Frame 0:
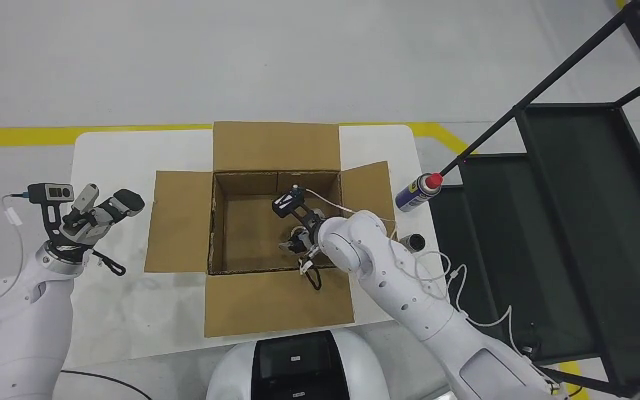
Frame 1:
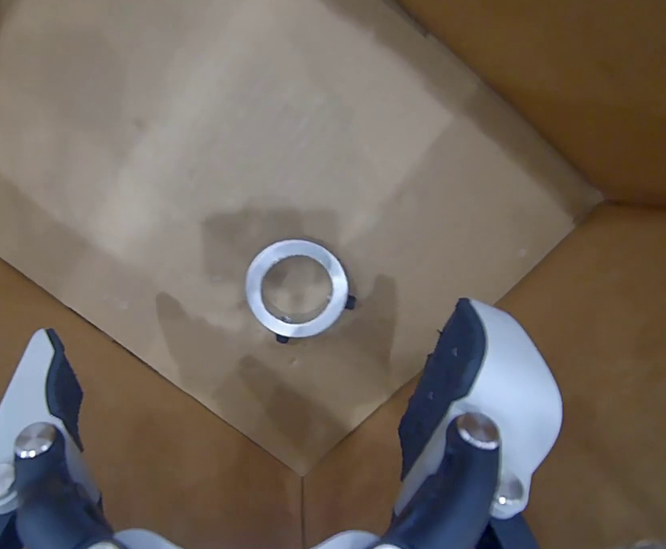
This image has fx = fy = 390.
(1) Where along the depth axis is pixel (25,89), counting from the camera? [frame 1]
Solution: Approximately 17.0 cm
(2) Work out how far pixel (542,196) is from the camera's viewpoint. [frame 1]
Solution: Approximately 20.2 cm
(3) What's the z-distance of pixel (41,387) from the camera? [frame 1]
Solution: Approximately 8.0 cm
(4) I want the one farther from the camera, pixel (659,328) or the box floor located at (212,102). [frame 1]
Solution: The box floor located at (212,102)
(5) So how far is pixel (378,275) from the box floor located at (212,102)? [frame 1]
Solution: Approximately 11.8 cm
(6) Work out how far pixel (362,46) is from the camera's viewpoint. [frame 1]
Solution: Approximately 18.1 cm
